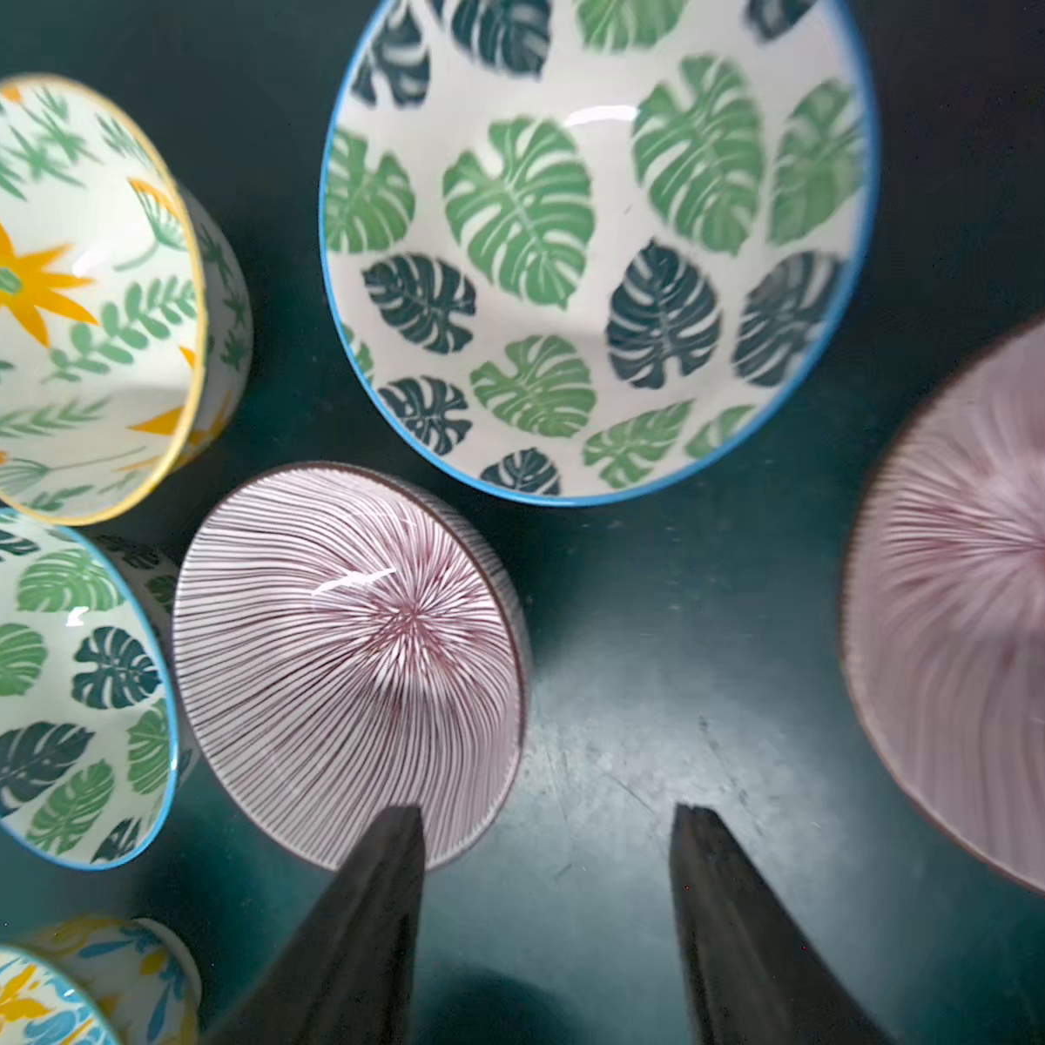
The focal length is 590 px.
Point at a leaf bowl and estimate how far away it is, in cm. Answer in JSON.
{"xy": [598, 193], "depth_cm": 17.0}
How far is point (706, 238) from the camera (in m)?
0.160
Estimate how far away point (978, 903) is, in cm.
17.6
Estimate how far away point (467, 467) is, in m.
0.145
